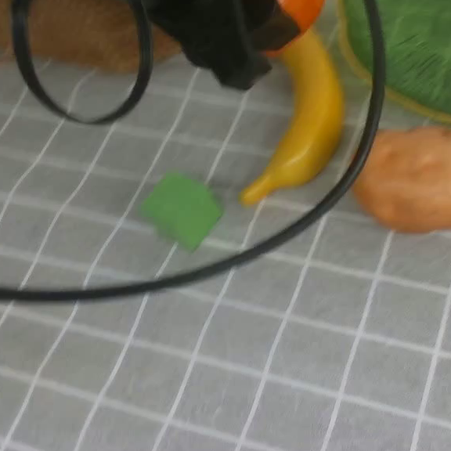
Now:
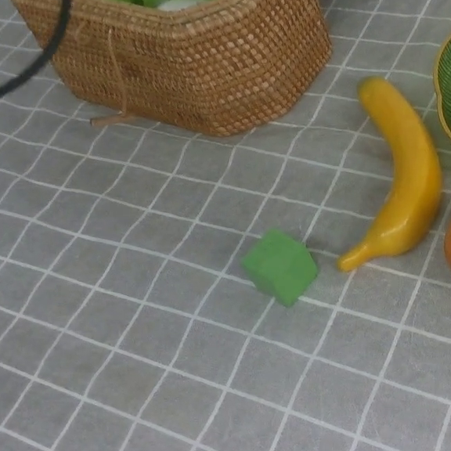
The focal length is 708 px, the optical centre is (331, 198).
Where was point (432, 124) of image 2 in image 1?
[336, 53]
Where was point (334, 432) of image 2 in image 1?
[242, 373]
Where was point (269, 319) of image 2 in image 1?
[172, 266]
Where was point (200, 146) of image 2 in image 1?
[94, 86]
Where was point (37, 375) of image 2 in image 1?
out of view
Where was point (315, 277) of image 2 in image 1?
[218, 219]
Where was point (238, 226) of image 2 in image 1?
[136, 171]
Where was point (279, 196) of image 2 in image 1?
[180, 136]
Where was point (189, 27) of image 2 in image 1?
out of view
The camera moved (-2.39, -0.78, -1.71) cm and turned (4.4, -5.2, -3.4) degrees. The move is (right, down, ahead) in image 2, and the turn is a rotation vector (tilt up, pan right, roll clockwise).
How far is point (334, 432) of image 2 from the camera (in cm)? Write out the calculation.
Match in image 1: (242, 373)
Lens distortion: small
Without the rotation = (242, 373) rotated by (-4.4, 5.2, 3.4) degrees = (294, 426)
Parallax in x = 294 - 334 = -40 px
Pixels from centre = 294 - 331 = -37 px
Depth = (focal length × move right - pixels from centre × move ahead) / parallax = (708 × (-2.39) - (-37) × (-1.71)) / (-40) = (-1692.12 - 63.27) / (-40) = -1755.39 / (-40) = 43.9 cm
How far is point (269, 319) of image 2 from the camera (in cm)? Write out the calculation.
Match in image 1: (172, 266)
Lens distortion: small
Without the rotation = (172, 266) rotated by (-4.4, 5.2, 3.4) degrees = (232, 312)
Parallax in x = 232 - 269 = -37 px
Pixels from centre = 232 - 331 = -99 px
Depth = (focal length × move right - pixels from centre × move ahead) / parallax = (708 × (-2.39) - (-99) × (-1.71)) / (-37) = (-1692.12 - 169.29) / (-37) = -1861.41 / (-37) = 50.3 cm
